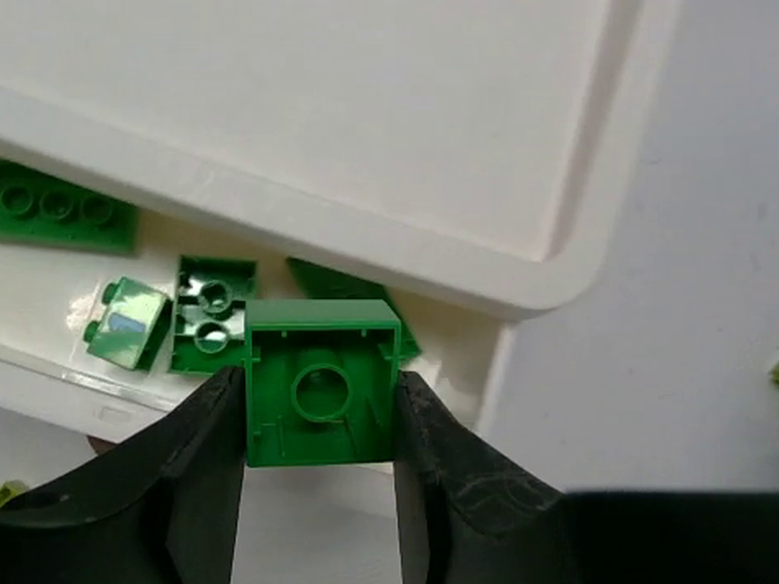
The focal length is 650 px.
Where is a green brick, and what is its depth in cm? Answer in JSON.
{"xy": [130, 334], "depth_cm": 24.0}
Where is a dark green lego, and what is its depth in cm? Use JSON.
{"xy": [20, 203], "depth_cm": 26.4}
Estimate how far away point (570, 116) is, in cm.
22.7
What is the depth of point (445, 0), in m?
0.227
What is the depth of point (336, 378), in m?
0.137
